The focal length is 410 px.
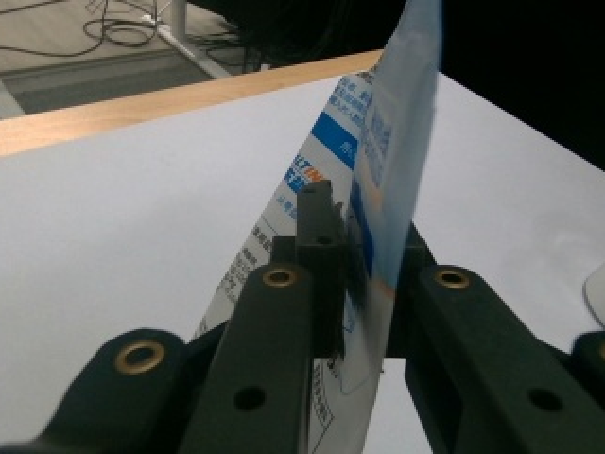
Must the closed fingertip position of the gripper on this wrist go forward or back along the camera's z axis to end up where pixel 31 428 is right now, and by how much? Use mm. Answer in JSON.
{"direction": "forward", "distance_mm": 59}

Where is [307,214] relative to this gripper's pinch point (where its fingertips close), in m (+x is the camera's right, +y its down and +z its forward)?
(-0.012, -0.005, -0.016)

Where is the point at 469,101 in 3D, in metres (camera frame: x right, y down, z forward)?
(0.215, -0.161, 0.518)

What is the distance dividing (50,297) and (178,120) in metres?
0.18

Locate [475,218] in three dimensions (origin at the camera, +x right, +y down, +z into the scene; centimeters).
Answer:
(14.7, -0.7, 34.4)

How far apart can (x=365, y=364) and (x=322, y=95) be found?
1.272 feet

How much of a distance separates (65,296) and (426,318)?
0.667 ft

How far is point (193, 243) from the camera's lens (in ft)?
0.84

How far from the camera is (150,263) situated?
0.24 meters

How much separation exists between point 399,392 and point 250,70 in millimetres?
1866

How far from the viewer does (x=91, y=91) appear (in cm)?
150.2

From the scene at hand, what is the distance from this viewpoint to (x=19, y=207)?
24.5 centimetres

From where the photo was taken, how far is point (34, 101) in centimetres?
138.5

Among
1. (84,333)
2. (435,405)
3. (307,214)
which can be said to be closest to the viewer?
(435,405)

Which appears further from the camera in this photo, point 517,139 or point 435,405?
point 517,139

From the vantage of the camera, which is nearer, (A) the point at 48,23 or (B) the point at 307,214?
(B) the point at 307,214

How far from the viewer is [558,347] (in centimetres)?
26.6

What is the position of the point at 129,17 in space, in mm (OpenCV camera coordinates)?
(-818, -991, 1959)

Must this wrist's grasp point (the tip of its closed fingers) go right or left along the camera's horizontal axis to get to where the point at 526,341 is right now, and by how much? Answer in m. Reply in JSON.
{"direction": "right", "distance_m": 0.019}

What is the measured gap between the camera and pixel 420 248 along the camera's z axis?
0.283 ft

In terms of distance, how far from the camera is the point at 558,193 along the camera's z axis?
1.333ft

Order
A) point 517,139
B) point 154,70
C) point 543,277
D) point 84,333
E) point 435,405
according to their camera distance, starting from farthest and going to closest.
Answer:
point 154,70 → point 517,139 → point 543,277 → point 84,333 → point 435,405

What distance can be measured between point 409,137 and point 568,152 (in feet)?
1.69

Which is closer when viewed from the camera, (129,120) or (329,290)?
(329,290)

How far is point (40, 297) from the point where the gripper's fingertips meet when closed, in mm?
178

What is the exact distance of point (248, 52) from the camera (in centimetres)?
198.7

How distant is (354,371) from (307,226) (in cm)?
3.3
